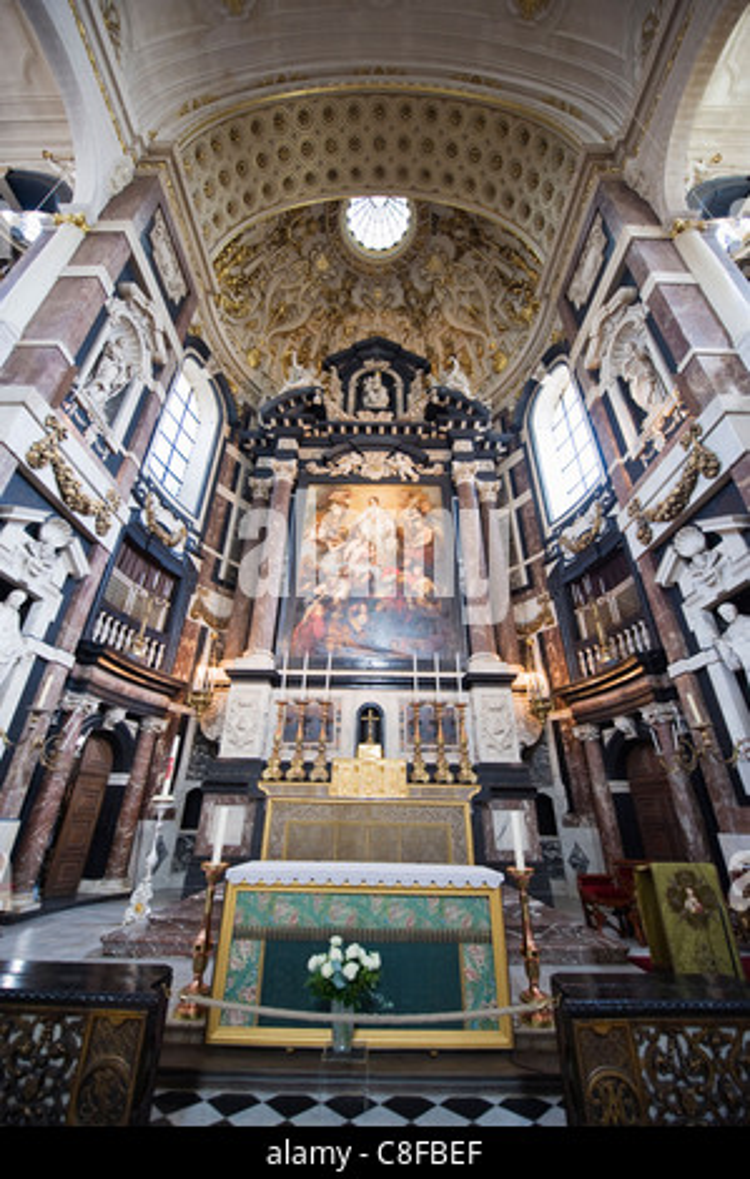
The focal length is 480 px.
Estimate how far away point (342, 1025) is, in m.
3.069
